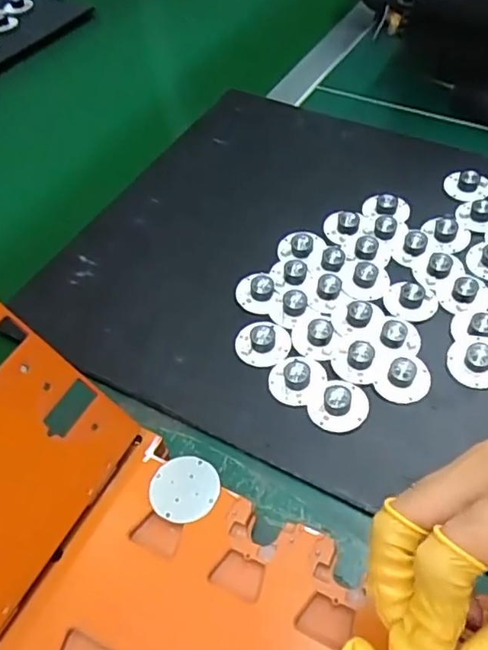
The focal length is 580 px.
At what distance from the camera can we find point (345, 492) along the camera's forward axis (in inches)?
13.78

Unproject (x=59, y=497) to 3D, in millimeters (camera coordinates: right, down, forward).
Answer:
(-98, 92, 310)

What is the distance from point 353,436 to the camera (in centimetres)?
37.0

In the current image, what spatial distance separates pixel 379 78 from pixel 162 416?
0.44 meters

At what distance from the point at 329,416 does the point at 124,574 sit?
0.514 feet

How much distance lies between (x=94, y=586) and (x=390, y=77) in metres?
0.56

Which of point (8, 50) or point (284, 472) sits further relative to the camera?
point (8, 50)

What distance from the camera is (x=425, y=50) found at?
0.56m

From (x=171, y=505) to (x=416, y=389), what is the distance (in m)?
0.18

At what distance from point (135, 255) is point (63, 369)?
0.19 meters

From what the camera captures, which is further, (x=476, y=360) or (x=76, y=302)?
(x=76, y=302)

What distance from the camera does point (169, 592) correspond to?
29.8 centimetres

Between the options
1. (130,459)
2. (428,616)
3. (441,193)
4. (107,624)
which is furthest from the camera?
(441,193)

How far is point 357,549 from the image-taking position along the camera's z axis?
33.0 cm

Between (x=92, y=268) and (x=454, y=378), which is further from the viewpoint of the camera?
(x=92, y=268)

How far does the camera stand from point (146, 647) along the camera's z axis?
0.927ft

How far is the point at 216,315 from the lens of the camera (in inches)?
17.74

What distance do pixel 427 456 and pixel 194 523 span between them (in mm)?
151

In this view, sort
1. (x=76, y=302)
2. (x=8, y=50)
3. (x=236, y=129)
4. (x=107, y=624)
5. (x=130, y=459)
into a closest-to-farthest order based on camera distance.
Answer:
1. (x=107, y=624)
2. (x=130, y=459)
3. (x=76, y=302)
4. (x=236, y=129)
5. (x=8, y=50)

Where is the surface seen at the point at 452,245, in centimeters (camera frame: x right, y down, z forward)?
(16.8, -6.4, 46.5)

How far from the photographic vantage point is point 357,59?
0.66 m

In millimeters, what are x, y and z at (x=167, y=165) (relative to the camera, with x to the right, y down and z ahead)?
(-72, -150, 557)

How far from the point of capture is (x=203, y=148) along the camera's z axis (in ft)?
1.90
